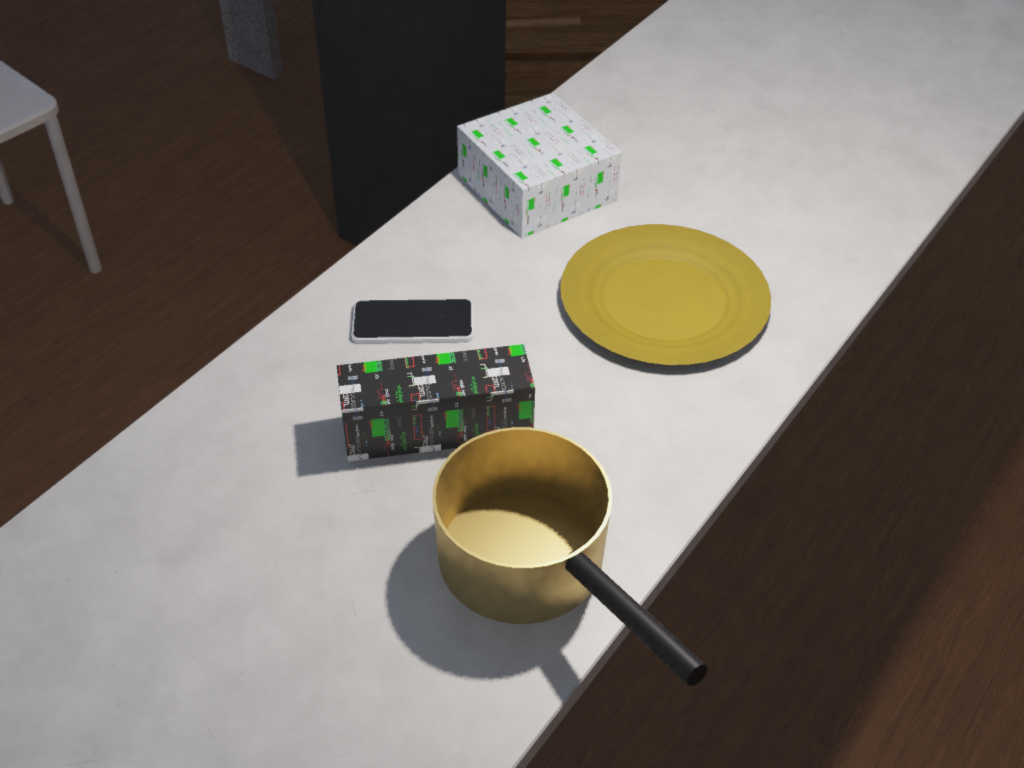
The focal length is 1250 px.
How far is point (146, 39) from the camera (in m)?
3.699
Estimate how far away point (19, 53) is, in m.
3.638
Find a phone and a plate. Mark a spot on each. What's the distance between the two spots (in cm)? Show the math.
Phone: at (412, 321), depth ≈ 147.5 cm
Plate: at (665, 294), depth ≈ 151.9 cm
Difference in the image plane ≈ 30.5 cm
Depth difference = 151.9 - 147.5 = 4.4 cm
Straight-line distance = √(difference in the image plane² + depth difference²) = √(30.5² + 4.4²) = 30.8 cm
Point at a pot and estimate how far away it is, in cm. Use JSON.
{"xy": [531, 523], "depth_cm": 127.5}
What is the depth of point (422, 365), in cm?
132.2
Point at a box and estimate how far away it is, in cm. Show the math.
Position in the image: (538, 164)
Edges: (473, 188), (603, 137)
Span in pixels = √((603 - 473)² + (188 - 137)²) = 140 px
Real span ≈ 18.2 cm
Distance from the camera = focal length × real span / span in pixels = 1250 × 18.2 / 140 = 162.5 cm
